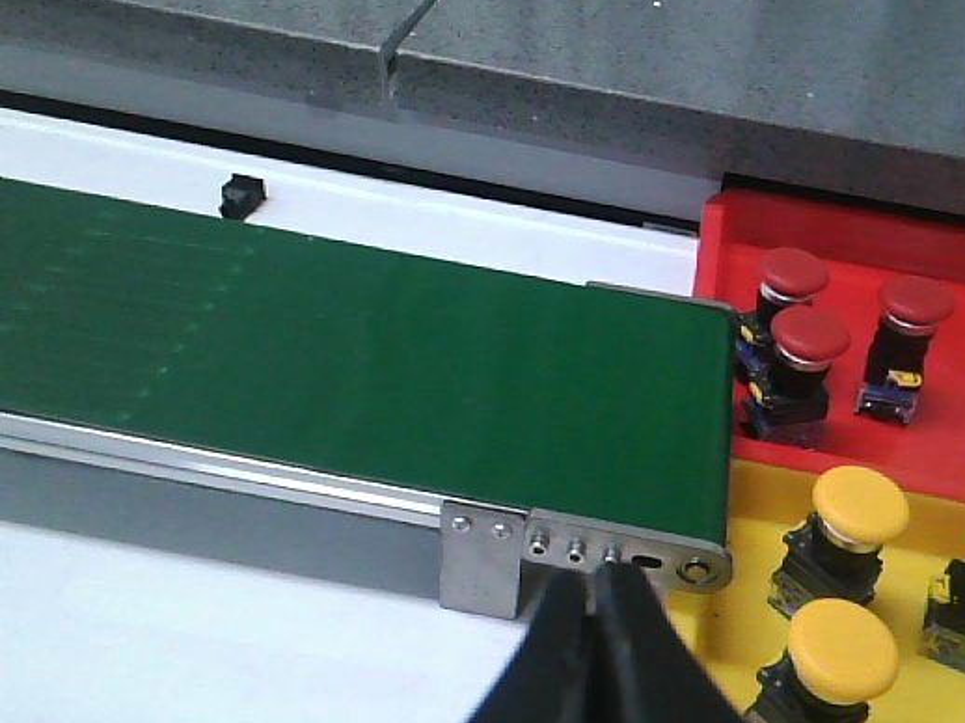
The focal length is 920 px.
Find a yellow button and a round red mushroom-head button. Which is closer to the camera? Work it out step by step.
Yellow button: at (842, 647), depth ≈ 31.0 cm
Round red mushroom-head button: at (917, 299), depth ≈ 46.8 cm
Compare the depths: 31.0 < 46.8
Answer: yellow button
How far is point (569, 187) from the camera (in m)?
0.631
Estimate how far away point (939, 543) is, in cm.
44.1
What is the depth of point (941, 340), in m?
0.572
